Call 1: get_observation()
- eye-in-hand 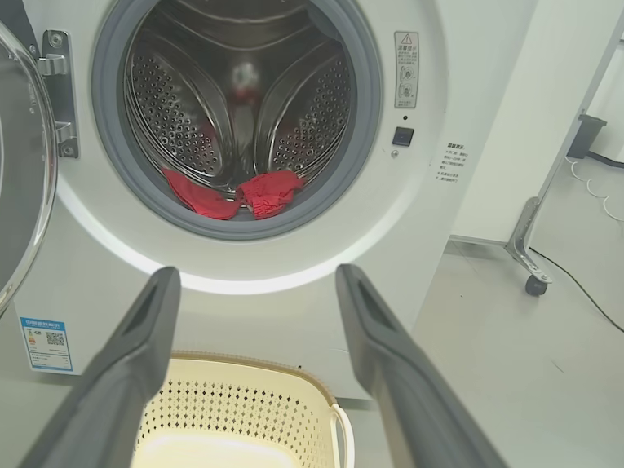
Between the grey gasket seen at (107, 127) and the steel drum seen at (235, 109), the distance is 34.8 centimeters.
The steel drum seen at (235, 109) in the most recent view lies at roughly 73.0 centimeters from the camera.
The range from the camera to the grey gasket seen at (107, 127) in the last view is 41.1 centimeters.
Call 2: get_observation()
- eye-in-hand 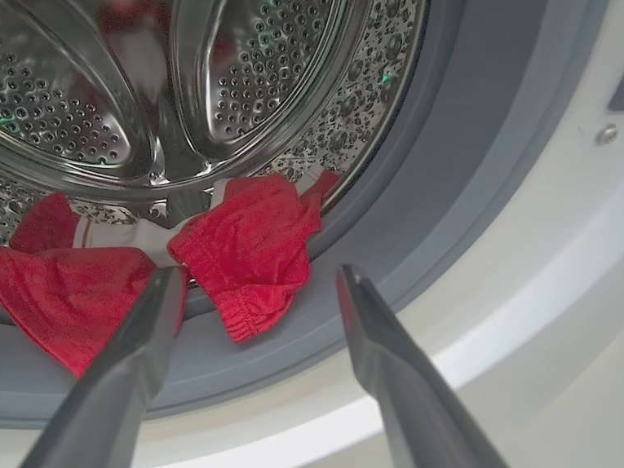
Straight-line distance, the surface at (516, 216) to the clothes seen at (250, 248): 12.4 centimeters.
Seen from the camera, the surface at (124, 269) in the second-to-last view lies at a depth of 48.0 centimeters.
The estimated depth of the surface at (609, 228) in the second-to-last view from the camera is 178.1 centimeters.
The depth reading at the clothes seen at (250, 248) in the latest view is 21.1 centimeters.
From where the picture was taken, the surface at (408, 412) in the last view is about 6.8 centimeters away.
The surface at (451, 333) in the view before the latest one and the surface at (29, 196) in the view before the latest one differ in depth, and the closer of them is the surface at (29, 196) in the view before the latest one.
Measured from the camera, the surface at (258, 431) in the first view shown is 55.3 centimeters away.
